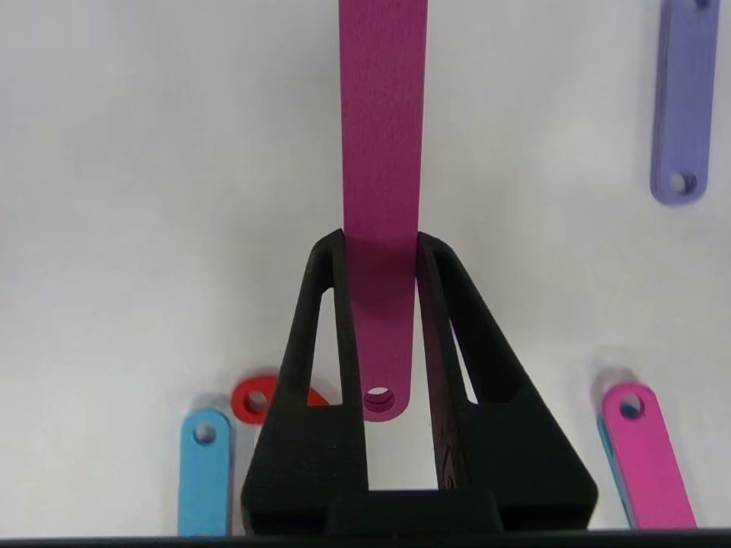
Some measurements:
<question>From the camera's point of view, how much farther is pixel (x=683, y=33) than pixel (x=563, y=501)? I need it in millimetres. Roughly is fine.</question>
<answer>130 mm</answer>
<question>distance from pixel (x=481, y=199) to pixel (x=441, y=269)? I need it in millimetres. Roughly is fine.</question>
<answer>95 mm</answer>
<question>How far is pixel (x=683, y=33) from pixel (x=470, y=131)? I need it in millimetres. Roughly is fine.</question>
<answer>89 mm</answer>
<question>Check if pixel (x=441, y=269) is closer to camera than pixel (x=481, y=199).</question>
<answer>yes</answer>
